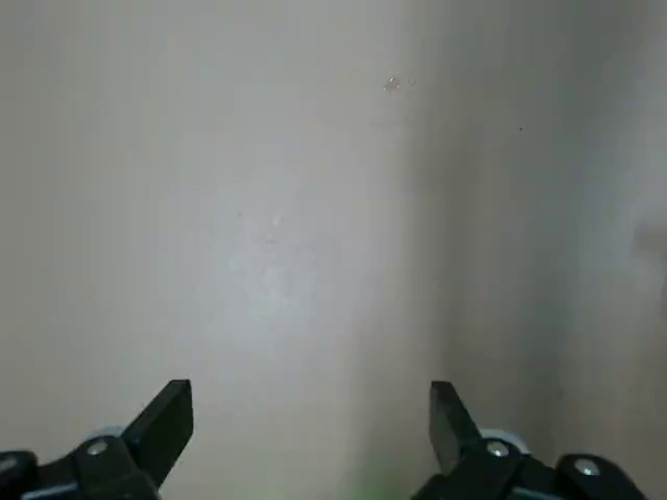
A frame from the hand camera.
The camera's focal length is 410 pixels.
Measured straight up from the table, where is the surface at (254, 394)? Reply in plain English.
It's 0.0 centimetres up.
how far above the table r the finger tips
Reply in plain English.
The tips are 42.3 centimetres up.
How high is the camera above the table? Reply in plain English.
The camera is at 56.3 centimetres.
